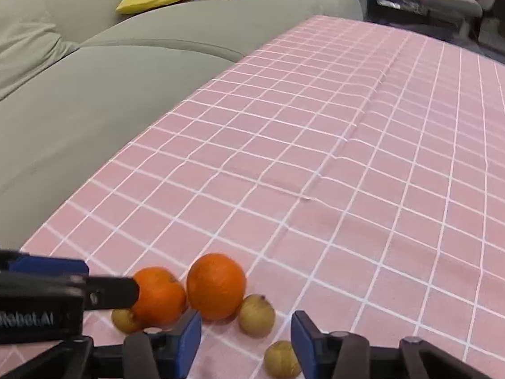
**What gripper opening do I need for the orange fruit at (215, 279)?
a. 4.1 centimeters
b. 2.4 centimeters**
a.

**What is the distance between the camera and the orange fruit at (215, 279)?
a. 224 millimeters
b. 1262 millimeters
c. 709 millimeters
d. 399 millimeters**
a.

